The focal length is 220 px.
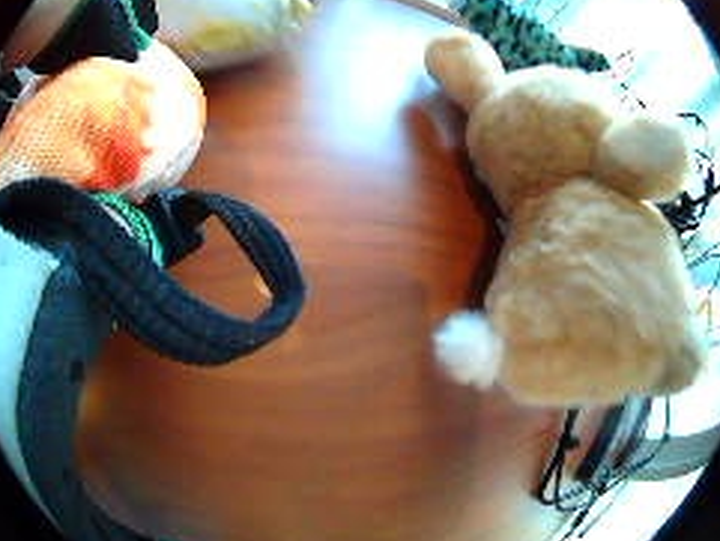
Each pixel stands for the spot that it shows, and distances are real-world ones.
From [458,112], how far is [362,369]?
0.18 m

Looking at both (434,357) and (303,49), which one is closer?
(434,357)

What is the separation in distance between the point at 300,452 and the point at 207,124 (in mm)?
168

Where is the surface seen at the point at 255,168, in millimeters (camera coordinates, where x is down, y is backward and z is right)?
(-48, -95, -50)

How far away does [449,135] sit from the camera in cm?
12.5

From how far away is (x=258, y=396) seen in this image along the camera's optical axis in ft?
0.24

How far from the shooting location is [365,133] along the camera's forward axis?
11.2 centimetres

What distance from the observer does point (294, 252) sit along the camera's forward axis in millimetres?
90

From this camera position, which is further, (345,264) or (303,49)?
(303,49)

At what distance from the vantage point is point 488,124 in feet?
0.29

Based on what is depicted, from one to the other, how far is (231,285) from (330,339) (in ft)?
0.14

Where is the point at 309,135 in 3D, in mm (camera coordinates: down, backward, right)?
(-71, -105, -27)

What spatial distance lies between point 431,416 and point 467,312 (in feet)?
0.16

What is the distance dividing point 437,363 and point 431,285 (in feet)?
0.11

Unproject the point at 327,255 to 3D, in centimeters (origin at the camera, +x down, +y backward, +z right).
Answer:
(-0.6, -9.2, -1.3)

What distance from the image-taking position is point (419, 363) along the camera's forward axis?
88mm

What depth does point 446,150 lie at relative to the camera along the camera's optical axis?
0.12 meters

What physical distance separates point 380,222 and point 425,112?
0.318ft

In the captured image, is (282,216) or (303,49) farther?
(303,49)

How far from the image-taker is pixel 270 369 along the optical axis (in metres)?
0.08

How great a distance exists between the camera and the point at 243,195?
9.1 cm
